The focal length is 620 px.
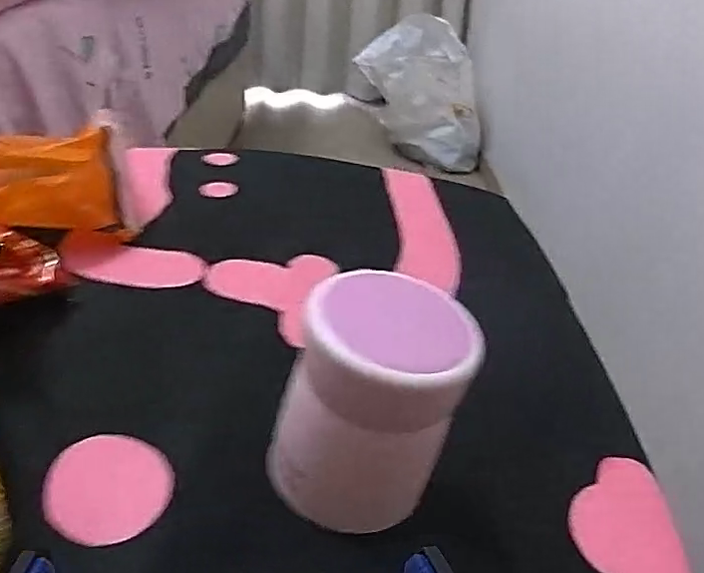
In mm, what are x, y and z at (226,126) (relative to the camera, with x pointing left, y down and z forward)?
(309, -425, 1558)

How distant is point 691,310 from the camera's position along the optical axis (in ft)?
2.37

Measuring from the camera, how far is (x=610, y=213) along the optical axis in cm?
99.1

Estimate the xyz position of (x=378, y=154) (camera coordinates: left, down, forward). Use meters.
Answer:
(-0.087, -0.393, 1.813)

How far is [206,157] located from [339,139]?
5.032 ft

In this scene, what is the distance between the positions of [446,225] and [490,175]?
4.571ft

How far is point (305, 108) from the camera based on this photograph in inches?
82.49

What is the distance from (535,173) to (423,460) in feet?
4.24

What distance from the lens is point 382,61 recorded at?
171.6cm

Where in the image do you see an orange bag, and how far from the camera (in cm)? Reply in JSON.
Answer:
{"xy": [8, 189], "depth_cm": 25.5}

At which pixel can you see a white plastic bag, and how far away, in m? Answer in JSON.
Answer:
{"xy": [417, 84], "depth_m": 1.685}

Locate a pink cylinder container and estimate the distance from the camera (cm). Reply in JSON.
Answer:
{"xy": [372, 403], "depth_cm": 15.4}

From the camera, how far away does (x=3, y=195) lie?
0.25m

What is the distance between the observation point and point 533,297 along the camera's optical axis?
321 mm

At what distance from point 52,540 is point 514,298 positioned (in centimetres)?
24.5

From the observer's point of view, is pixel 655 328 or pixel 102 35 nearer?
pixel 102 35

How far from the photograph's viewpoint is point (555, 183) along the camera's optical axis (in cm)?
124.4

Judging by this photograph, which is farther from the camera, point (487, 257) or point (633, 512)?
point (487, 257)

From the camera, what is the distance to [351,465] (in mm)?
168

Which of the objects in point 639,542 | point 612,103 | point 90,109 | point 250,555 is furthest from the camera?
point 612,103
